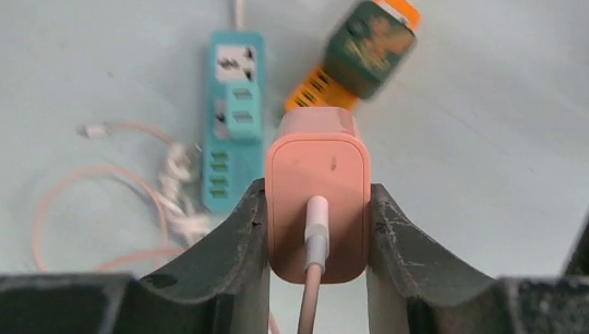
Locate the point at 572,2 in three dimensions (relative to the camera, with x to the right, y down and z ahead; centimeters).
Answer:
(30.3, -17.9, 47.7)

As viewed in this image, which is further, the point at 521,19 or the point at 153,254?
the point at 521,19

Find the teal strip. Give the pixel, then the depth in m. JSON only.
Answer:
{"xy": [233, 117], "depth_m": 0.362}

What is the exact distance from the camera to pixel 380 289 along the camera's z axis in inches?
3.61

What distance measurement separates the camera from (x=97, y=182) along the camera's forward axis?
0.423 metres

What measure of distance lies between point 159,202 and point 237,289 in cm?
34.5

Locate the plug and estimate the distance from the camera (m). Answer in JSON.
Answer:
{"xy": [317, 188], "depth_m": 0.123}

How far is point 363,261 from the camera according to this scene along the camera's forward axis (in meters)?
0.128

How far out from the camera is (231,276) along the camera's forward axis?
0.079m

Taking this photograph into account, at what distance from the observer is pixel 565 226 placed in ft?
1.444

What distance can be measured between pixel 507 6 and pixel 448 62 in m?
0.097

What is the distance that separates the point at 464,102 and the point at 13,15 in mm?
434

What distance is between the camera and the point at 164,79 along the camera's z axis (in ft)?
1.443

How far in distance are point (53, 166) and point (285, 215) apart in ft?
1.213

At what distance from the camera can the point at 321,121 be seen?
13.1 cm

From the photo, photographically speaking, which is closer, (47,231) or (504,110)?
(47,231)

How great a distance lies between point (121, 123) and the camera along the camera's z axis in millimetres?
431

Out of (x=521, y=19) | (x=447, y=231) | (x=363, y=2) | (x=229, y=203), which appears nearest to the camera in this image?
(x=363, y=2)

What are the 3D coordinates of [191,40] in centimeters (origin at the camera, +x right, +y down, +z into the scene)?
(-9.7, -12.0, 44.7)
